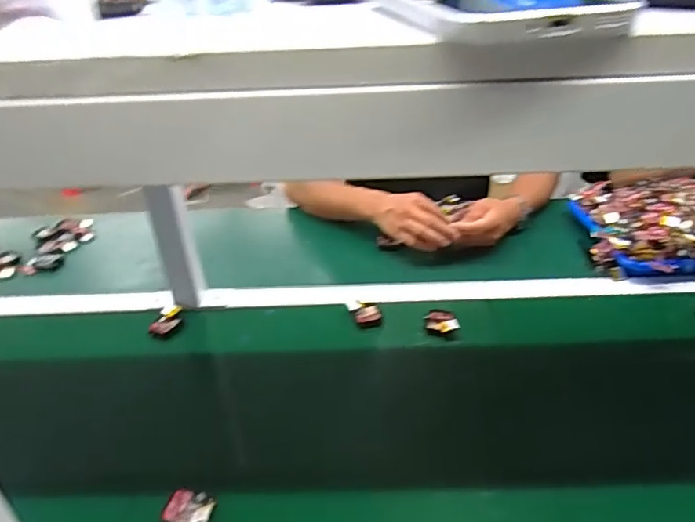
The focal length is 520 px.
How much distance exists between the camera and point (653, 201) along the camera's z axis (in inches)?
31.75

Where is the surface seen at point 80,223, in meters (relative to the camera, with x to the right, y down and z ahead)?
(-0.499, -0.069, 0.992)

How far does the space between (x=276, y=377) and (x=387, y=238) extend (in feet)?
0.987

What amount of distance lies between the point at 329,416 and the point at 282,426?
3.19 inches

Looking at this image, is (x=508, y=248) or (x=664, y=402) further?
(x=664, y=402)

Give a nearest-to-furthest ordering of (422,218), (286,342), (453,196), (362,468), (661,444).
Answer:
1. (286,342)
2. (422,218)
3. (362,468)
4. (453,196)
5. (661,444)

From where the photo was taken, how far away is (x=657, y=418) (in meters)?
1.145

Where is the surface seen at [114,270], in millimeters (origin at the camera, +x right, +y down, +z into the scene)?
(-426, 18, 972)

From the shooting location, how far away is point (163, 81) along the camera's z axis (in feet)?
0.712

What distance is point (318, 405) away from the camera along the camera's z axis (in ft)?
2.956

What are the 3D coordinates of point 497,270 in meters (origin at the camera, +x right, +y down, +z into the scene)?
(0.243, 0.015, 0.839)

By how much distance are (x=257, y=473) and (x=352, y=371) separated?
0.232 m

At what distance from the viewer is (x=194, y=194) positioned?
2.705m

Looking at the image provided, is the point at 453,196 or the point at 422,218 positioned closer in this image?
the point at 422,218

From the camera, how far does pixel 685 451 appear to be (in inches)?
45.19

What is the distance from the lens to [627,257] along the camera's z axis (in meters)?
0.757

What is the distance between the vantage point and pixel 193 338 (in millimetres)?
740

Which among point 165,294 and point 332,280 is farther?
point 332,280

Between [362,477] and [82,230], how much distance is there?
674mm

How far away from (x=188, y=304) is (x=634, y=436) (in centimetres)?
95.0

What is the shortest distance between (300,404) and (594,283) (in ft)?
1.678

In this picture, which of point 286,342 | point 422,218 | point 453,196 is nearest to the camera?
point 286,342

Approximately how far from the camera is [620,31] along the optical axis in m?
0.203
